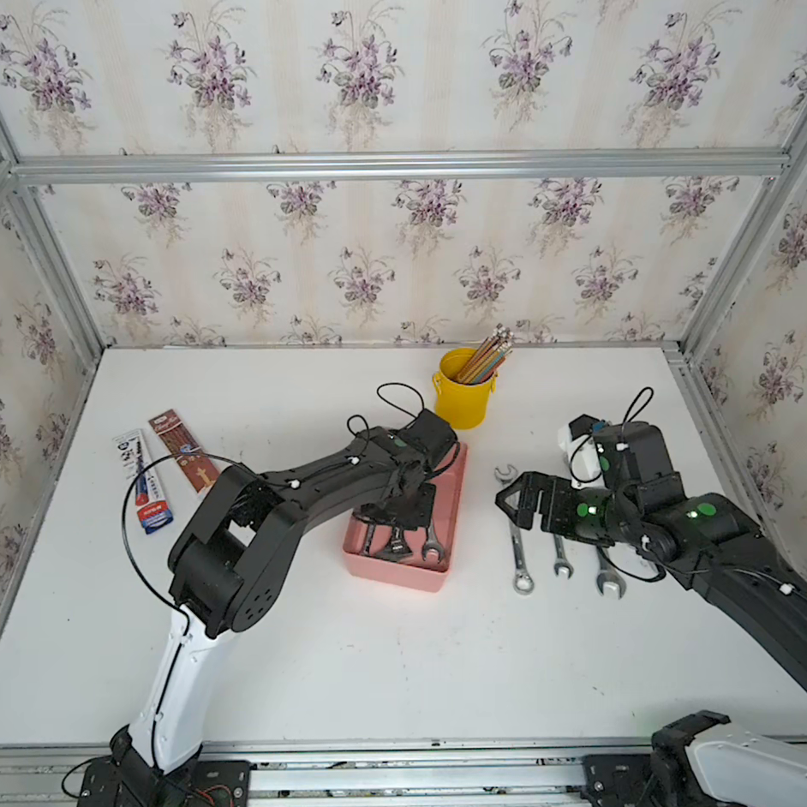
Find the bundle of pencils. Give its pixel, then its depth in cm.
(493, 346), 101.0 cm
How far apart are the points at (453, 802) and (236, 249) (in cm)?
89.9
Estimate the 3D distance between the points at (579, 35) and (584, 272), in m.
0.414
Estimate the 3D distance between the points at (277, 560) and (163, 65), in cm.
72.6
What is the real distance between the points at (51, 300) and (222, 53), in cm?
53.5
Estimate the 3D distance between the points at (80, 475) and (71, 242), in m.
0.398
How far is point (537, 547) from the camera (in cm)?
95.7
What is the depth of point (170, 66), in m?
0.874
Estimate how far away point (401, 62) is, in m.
0.886
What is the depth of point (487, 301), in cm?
121.1
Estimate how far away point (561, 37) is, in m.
0.863
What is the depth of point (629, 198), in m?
1.048
